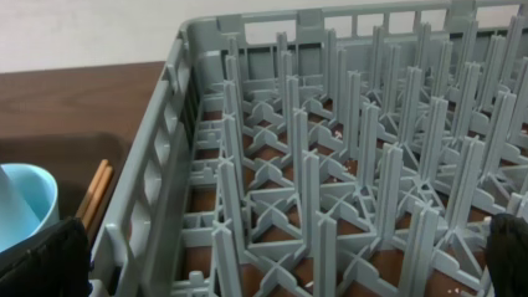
L/R of the brown tray seen at [68, 154] w.r.t. gripper: Left
the brown tray seen at [68, 154] distance along gripper axis: 11.0 inches
